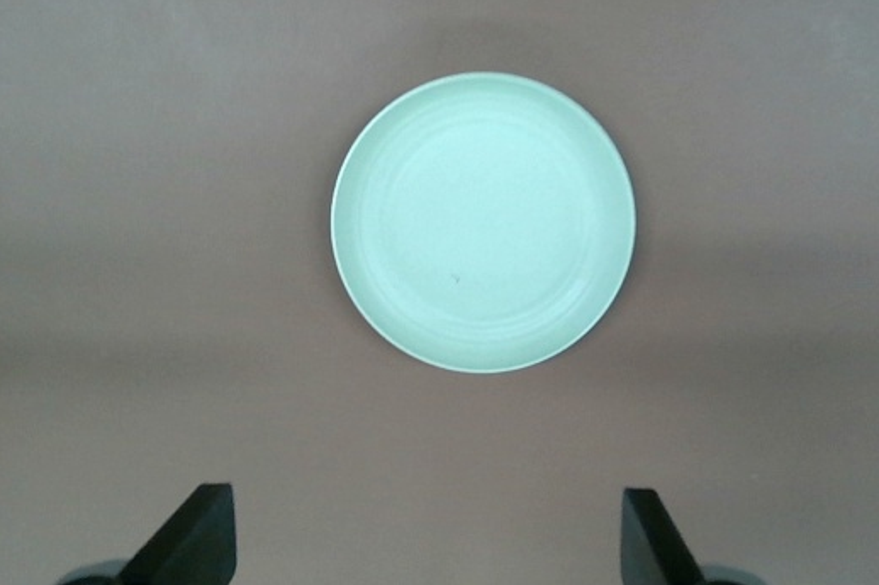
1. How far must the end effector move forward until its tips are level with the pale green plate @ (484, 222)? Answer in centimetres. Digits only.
35.1
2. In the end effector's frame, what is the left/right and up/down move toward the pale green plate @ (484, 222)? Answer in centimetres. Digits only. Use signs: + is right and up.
1.9, 5.1
